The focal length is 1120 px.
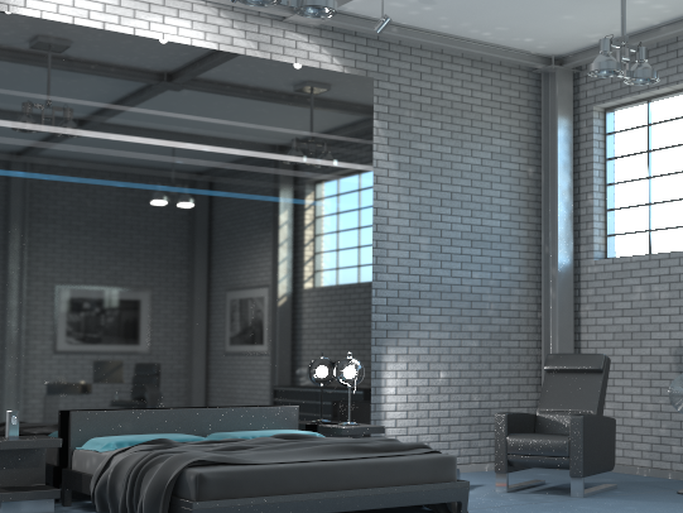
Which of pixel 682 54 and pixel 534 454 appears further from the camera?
pixel 682 54

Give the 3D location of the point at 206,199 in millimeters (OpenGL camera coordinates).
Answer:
(-1054, 450, -8966)

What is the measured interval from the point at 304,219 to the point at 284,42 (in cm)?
152

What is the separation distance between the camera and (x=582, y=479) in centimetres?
833

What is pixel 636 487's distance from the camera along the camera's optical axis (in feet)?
29.5

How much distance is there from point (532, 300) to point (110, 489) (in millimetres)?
5094

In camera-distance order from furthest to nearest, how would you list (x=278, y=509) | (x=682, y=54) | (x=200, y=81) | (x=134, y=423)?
(x=682, y=54) → (x=200, y=81) → (x=134, y=423) → (x=278, y=509)

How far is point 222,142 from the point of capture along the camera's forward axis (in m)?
9.07

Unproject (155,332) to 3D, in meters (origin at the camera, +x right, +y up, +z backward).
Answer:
(-1.40, -0.58, -8.67)

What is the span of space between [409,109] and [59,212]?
3.40 m

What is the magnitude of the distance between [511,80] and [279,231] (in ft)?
10.2

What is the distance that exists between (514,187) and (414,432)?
2.60m

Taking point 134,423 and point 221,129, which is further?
point 221,129

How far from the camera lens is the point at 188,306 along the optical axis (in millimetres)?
8820

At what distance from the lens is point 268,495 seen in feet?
21.2

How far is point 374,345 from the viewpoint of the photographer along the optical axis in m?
9.84

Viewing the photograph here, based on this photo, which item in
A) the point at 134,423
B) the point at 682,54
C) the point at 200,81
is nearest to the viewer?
the point at 134,423

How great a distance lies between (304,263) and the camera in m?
9.38

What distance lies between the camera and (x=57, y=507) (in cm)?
803

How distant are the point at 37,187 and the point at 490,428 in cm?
467

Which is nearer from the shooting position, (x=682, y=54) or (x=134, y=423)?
(x=134, y=423)

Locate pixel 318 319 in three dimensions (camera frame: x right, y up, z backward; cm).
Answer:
(-19, -52, -941)

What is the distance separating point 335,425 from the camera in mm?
9208
